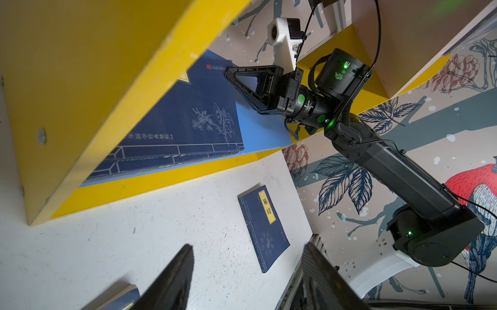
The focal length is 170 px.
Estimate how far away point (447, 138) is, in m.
0.57
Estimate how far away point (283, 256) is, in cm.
53.7
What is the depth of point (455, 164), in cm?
56.3
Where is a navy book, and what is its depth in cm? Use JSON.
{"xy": [266, 231], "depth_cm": 49.3}
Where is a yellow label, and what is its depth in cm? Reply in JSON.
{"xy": [264, 200], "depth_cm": 53.8}
